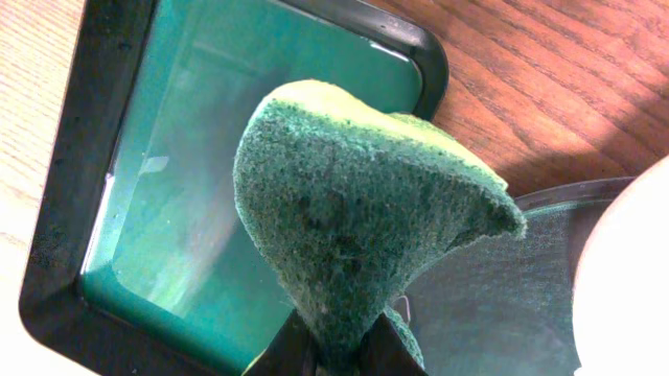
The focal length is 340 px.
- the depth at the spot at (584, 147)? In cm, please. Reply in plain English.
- The scene depth at the spot at (584, 147) is 18.9 centimeters.
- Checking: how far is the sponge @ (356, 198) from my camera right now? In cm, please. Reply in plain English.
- The sponge @ (356, 198) lies at roughly 6.9 centimeters from the camera.
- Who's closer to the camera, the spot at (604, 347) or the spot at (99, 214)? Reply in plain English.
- In the depth comparison of the spot at (604, 347) and the spot at (99, 214), the closer one is the spot at (604, 347).
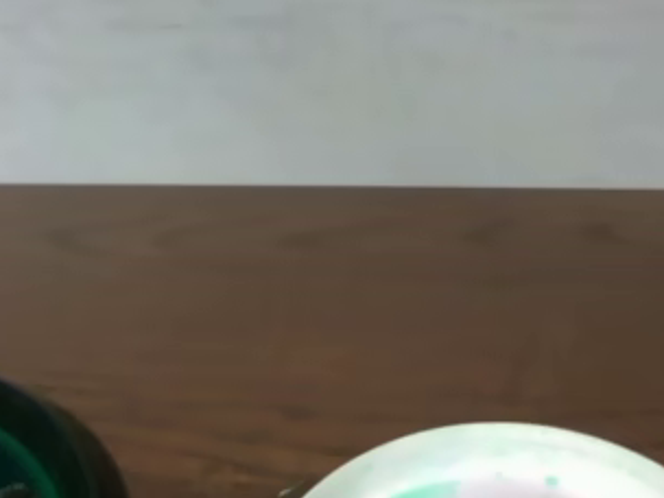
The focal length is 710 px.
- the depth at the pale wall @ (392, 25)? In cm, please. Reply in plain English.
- The scene depth at the pale wall @ (392, 25) is 55.5 centimeters.
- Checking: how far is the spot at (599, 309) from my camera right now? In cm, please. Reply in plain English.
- The spot at (599, 309) lies at roughly 43.6 centimeters from the camera.
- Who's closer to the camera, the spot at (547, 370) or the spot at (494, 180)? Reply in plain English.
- In the depth comparison of the spot at (547, 370) and the spot at (494, 180), the closer one is the spot at (547, 370).
